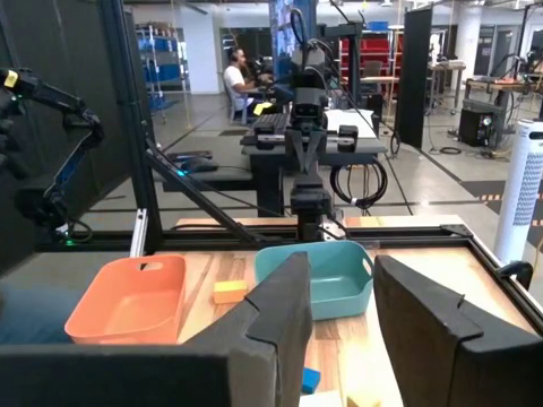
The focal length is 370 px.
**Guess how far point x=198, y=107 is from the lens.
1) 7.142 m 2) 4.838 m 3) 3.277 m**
2

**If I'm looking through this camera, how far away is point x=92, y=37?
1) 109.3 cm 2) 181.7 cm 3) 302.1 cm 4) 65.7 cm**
3

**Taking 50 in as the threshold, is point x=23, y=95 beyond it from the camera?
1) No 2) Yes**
1

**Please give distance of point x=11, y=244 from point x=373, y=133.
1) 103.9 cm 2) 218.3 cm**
2

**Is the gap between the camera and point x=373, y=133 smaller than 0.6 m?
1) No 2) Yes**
1

